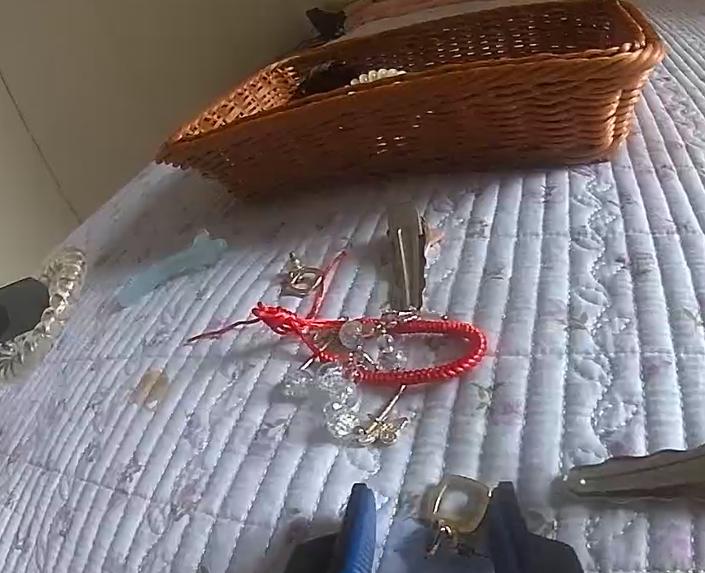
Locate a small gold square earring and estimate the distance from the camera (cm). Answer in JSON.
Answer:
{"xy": [456, 508], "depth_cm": 11.2}

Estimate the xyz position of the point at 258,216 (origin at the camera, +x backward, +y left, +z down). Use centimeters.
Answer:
(-30.5, 5.7, -4.4)

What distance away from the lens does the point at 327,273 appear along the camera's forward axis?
223 millimetres

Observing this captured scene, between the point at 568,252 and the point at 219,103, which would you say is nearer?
the point at 568,252

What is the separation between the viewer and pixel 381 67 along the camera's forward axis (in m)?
0.376

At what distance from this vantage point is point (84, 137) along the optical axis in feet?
3.871

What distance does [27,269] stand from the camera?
41.00 inches

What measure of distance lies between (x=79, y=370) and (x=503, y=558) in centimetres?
24.1

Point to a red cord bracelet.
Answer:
[403,352]

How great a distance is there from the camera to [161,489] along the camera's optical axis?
15.7 centimetres

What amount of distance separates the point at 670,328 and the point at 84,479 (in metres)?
0.223

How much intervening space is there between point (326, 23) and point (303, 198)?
1933 mm

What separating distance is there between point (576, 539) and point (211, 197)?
1.112 ft

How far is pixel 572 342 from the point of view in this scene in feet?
0.469

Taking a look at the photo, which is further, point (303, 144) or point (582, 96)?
point (303, 144)

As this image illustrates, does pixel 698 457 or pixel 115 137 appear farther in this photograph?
pixel 115 137

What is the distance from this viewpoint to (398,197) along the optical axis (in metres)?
0.256

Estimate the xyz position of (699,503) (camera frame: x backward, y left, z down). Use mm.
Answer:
(-89, -80, 48)

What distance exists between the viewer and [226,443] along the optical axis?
0.163 meters
